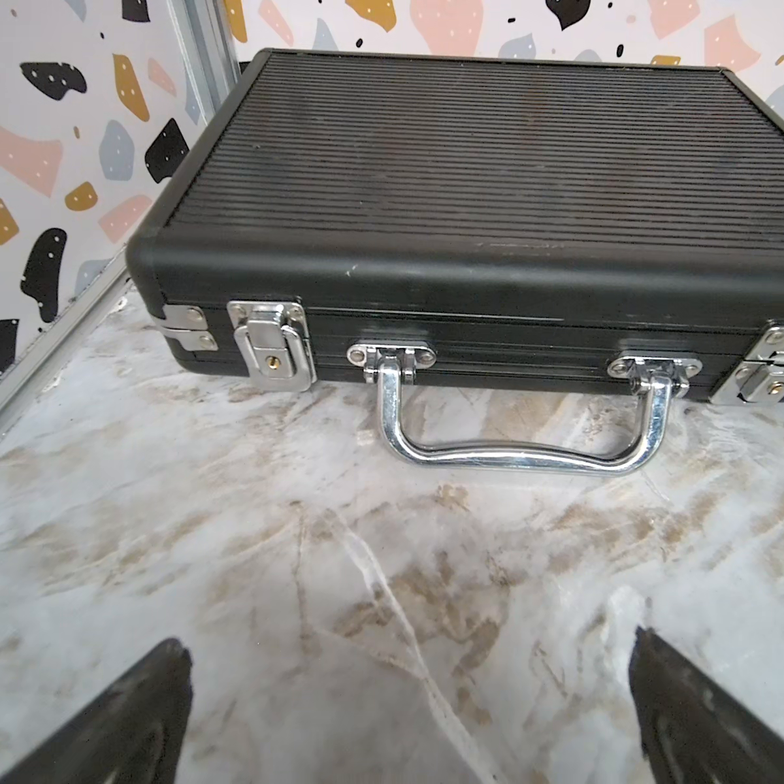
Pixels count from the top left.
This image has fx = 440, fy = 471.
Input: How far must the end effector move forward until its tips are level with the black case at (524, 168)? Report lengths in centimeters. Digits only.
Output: 15.3
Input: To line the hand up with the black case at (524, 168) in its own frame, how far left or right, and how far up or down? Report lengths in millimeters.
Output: right 50 and up 88
